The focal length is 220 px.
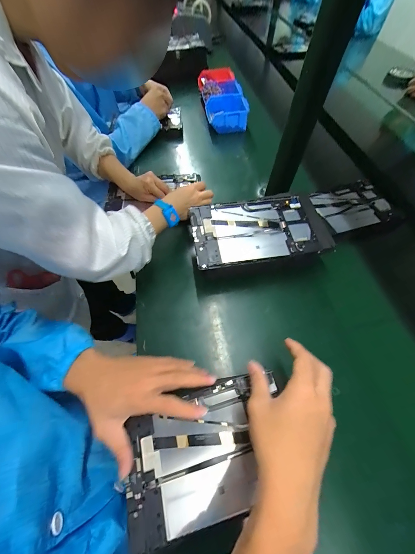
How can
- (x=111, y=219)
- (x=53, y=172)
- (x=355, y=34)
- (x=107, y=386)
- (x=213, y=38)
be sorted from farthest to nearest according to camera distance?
1. (x=355, y=34)
2. (x=213, y=38)
3. (x=111, y=219)
4. (x=107, y=386)
5. (x=53, y=172)

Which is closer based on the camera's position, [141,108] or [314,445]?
[314,445]

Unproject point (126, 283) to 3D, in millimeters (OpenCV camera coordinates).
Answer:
(-413, 33, 1106)

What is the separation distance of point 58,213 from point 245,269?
31.9 centimetres

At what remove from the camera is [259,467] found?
0.214 meters

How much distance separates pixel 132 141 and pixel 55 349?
628 millimetres

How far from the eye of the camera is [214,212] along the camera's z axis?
45.5 cm

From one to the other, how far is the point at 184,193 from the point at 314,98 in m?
0.283

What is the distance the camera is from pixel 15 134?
0.733 ft

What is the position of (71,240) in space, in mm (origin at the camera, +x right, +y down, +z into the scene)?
(-186, -50, 297)

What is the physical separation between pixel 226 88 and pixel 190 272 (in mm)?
796

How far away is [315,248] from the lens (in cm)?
41.6

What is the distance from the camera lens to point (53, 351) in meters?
0.311

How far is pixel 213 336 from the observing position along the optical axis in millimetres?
409

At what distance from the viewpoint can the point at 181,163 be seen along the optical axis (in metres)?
0.753

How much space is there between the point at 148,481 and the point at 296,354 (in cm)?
25.6

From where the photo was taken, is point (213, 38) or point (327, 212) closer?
point (327, 212)

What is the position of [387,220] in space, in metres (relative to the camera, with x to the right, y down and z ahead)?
(0.436, -0.136, 0.525)

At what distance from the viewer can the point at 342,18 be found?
27.1cm

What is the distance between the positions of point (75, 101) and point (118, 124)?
0.218 m

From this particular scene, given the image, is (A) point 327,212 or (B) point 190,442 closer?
(B) point 190,442

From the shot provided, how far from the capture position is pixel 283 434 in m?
0.220

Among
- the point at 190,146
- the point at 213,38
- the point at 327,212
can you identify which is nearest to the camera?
the point at 327,212
